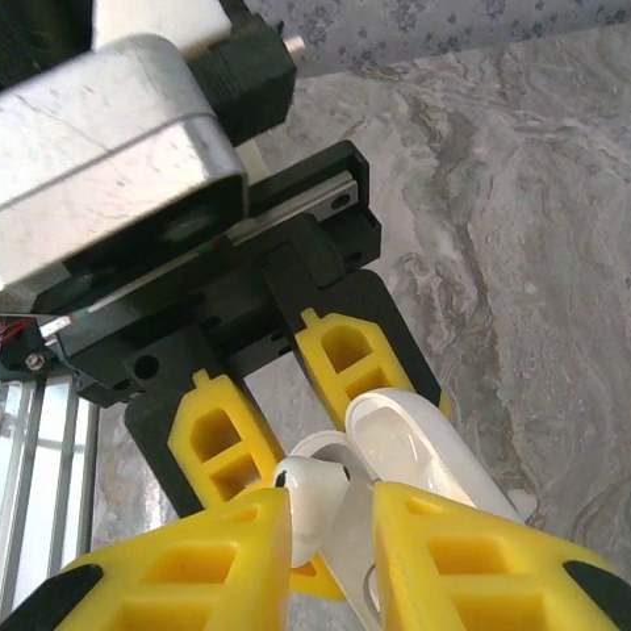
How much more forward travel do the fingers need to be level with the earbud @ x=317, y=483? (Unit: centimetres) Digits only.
1.2

